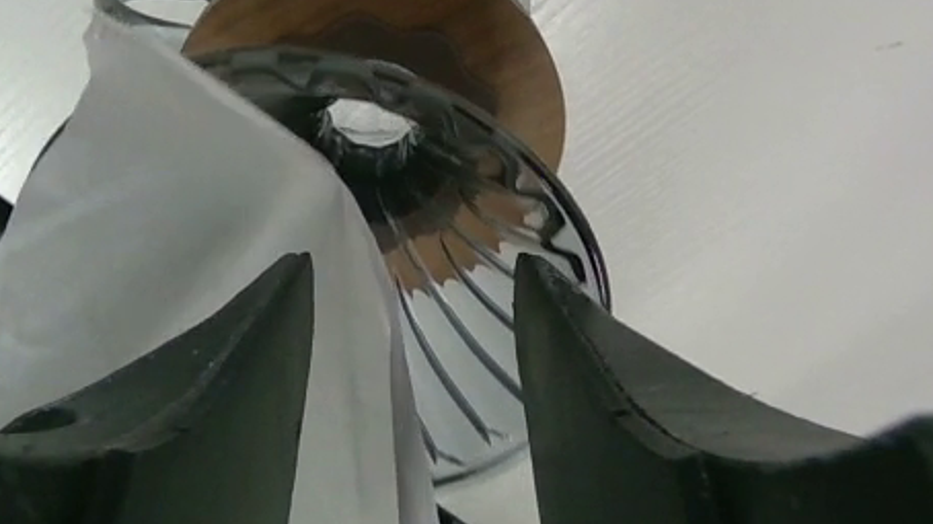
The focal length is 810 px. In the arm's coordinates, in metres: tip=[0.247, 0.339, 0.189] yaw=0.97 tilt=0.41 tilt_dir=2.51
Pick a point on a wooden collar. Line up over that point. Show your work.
Wooden collar: pixel (409, 27)
Spot straight below the gripper: (410, 118)
Error right in the image ≈ 0.001 m
Error up in the image ≈ 0.027 m
Image right, in the arm's axes = (cos(yaw), sin(yaw)) = (cos(0.97), sin(0.97)) = (0.565, 0.825)
Image up, in the arm's axes = (-sin(yaw), cos(yaw)) = (-0.825, 0.565)
Move = error right · image right + error up · image up = 0.001 · (0.565, 0.825) + 0.027 · (-0.825, 0.565) = (-0.022, 0.016) m
Goal = tip + move = (0.247, 0.339) + (-0.022, 0.016) = (0.225, 0.355) m
Length of the move = √((-0.022)² + 0.016²) = 0.027 m
Lined up already (within 0.02 m)? 0.027 ≥ 0.02, so no
